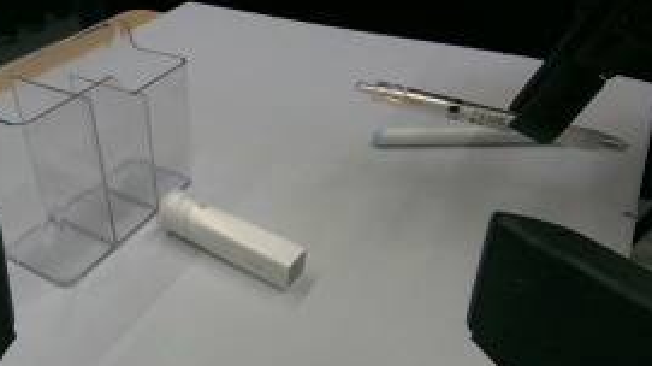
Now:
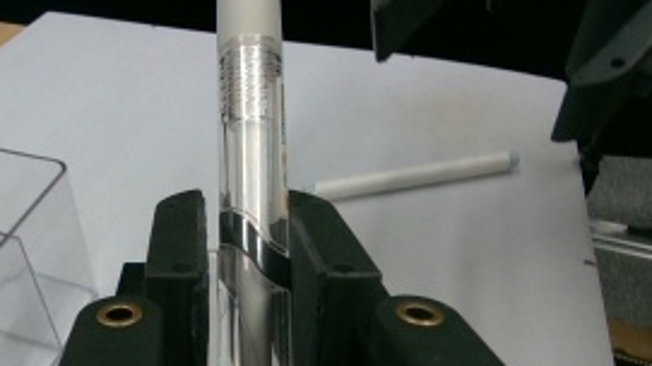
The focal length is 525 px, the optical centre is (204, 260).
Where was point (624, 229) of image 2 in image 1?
out of view
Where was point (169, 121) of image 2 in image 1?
[272, 82]
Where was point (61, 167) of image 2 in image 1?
[182, 60]
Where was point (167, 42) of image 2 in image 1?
[283, 28]
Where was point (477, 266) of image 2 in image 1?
[518, 203]
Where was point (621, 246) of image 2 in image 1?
out of view
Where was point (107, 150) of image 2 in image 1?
[217, 96]
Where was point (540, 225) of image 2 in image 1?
[590, 183]
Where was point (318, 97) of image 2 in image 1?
[407, 76]
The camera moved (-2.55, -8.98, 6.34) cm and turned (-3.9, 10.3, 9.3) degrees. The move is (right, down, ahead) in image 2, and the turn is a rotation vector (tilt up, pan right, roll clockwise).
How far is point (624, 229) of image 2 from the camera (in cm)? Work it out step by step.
In image 1: out of view, so can't triangulate
Depth ~ 119.5 cm
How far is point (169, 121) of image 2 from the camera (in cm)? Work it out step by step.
In image 1: (272, 82)
Lens distortion: small
With the camera's turn undone = (272, 82) rotated by (3.9, -10.3, -9.3) degrees = (145, 40)
Disparity in y = 40 - 121 = -81 px
Pixels from centre = 40 - 260 = -220 px
Depth = (focal length * move down - pixels from centre * move ahead) / disparity = (525 * (-8.98) - (-220) * 6.34) / (-81) = (-4714.5 - (-1394.8)) / (-81) = -3319.7 / (-81) = 41.0 cm
